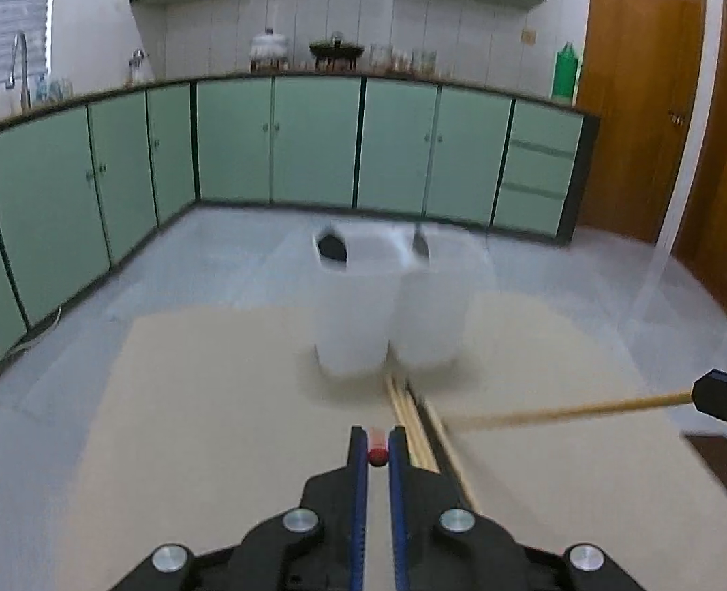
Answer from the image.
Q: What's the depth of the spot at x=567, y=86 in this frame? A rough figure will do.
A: 1.8 m
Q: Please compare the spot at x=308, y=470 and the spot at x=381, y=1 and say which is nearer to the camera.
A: the spot at x=308, y=470
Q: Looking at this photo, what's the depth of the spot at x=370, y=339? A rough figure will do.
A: 0.4 m
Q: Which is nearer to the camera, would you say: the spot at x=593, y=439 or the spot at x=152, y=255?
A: the spot at x=593, y=439
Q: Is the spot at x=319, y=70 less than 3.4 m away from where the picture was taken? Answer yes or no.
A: yes
